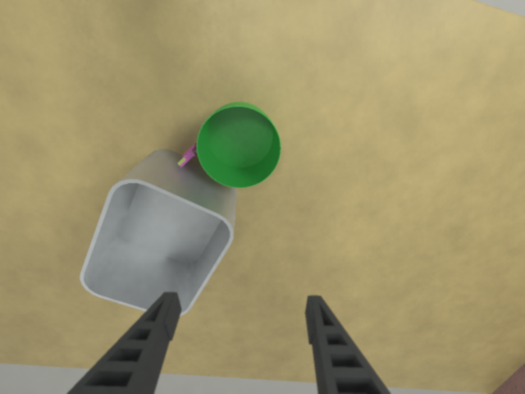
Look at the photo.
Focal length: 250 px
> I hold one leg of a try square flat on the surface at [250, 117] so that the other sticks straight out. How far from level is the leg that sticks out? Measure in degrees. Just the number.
90
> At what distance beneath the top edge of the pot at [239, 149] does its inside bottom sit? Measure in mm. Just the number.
71
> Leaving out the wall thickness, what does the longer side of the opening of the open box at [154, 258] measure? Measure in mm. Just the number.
192
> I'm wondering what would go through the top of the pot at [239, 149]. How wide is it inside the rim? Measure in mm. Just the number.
105
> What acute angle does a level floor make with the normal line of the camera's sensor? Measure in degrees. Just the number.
63
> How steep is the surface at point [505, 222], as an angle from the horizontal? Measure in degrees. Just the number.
0
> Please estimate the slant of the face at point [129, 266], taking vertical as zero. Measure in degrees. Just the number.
0
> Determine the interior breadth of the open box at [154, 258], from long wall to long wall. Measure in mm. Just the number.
146
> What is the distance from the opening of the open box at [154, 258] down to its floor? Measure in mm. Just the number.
117
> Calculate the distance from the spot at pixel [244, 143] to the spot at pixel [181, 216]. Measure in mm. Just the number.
170
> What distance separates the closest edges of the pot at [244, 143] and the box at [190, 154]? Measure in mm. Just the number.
8
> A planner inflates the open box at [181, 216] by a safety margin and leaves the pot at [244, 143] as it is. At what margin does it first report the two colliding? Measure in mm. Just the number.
17
